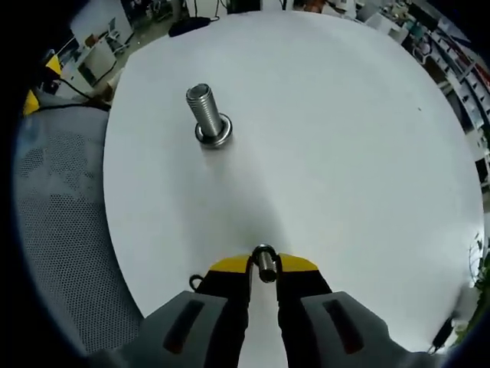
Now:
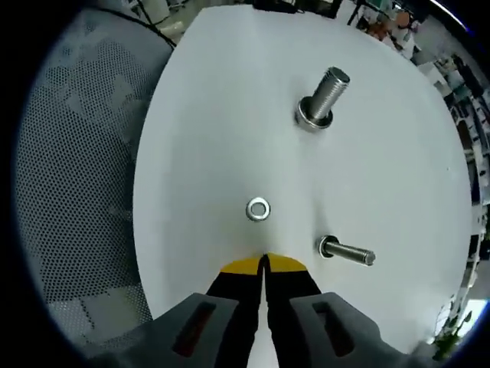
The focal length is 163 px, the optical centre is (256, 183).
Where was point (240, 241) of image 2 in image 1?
[186, 268]
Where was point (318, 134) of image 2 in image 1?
[227, 147]
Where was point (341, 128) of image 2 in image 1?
[255, 126]
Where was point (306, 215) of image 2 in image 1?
[234, 232]
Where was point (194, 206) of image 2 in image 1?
[149, 248]
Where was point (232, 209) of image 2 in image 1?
[172, 244]
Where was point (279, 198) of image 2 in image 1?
[203, 224]
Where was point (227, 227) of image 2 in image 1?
[173, 258]
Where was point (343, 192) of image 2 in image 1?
[271, 195]
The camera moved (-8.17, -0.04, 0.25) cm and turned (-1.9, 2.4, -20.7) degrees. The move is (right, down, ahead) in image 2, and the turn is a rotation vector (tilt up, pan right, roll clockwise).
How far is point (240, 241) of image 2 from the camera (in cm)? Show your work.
Match in image 1: (186, 268)
Lens distortion: too large to triangulate
Estimated depth ≈ 12.4 cm
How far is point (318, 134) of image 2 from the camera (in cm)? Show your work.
Match in image 1: (227, 147)
Lens distortion: too large to triangulate
Estimated depth ≈ 15.2 cm
